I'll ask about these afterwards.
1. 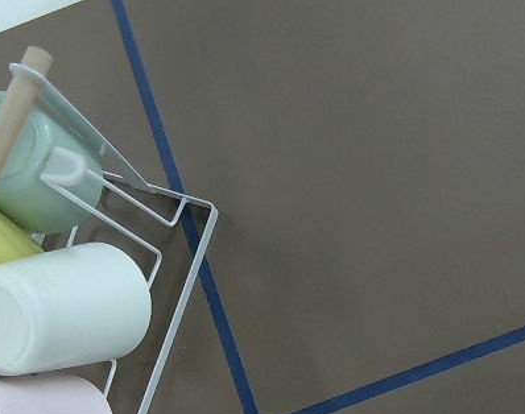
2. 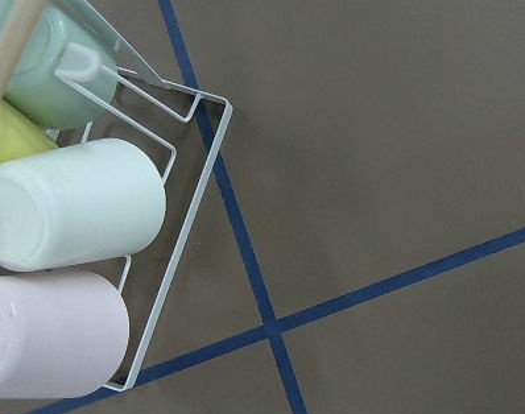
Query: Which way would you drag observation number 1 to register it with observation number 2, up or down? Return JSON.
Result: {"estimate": "up"}
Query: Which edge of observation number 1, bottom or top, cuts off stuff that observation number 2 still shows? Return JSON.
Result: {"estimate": "bottom"}
